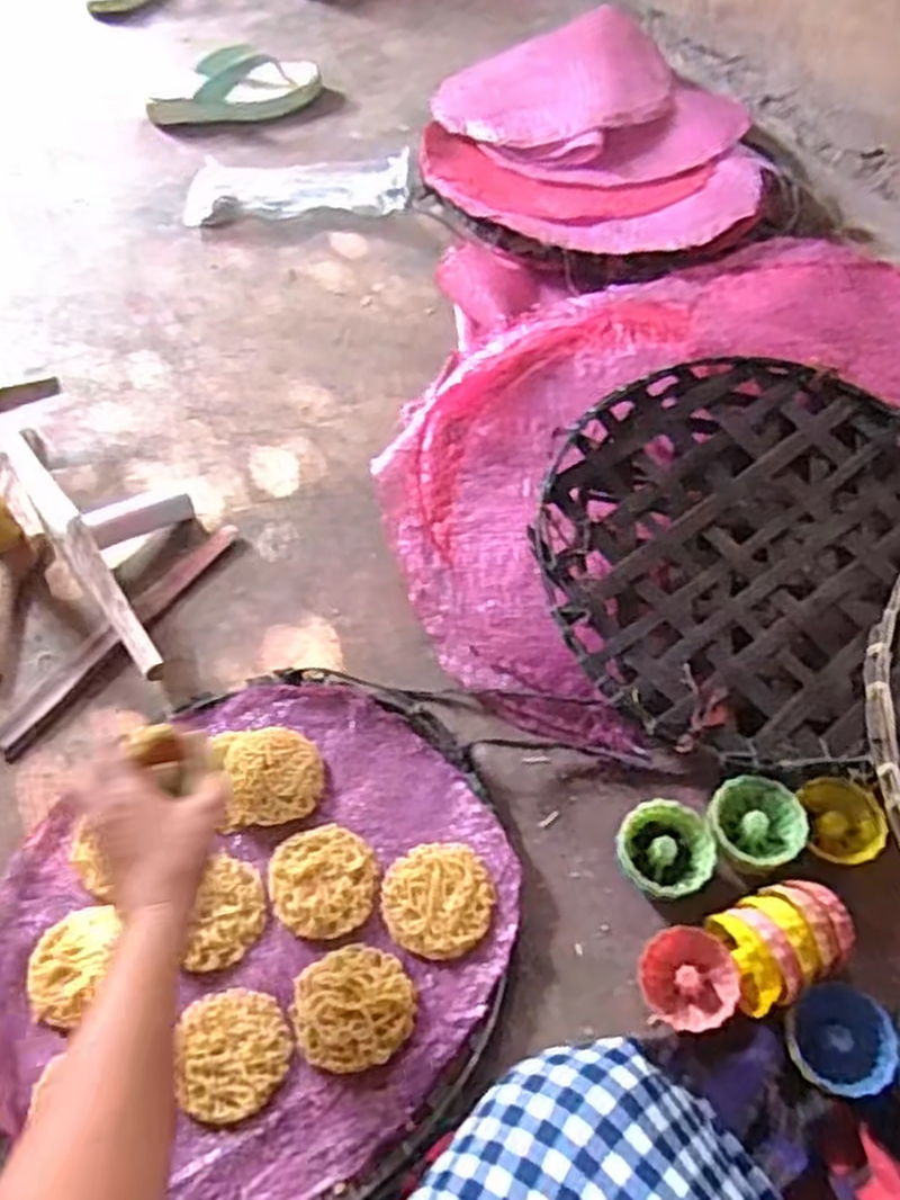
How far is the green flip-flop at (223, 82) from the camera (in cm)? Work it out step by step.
Edge pixels: (149, 98), (323, 91)
True size ~ 23.6 cm
Apparent size = sqrt((323 - 149)**2 + (98 - 91)**2) = 174 px
Focal length ~ 880 px
Distance from the camera = focal length * true size / apparent size = 880 * 23.6 / 174 = 119.4 cm
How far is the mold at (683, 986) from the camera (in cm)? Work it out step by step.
Edge pixels: (689, 925), (689, 1033)
True size ~ 7.1 cm
Apparent size = 1033 - 925 = 108 px
Distance from the camera = focal length * true size / apparent size = 880 * 7.1 / 108 = 57.9 cm
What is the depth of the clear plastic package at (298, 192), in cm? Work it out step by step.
Edge pixels: (185, 198), (413, 183)
True size ~ 27.6 cm
Apparent size = sqrt((413 - 185)**2 + (198 - 183)**2) = 228 px
Distance from the camera = focal length * true size / apparent size = 880 * 27.6 / 228 = 106.5 cm
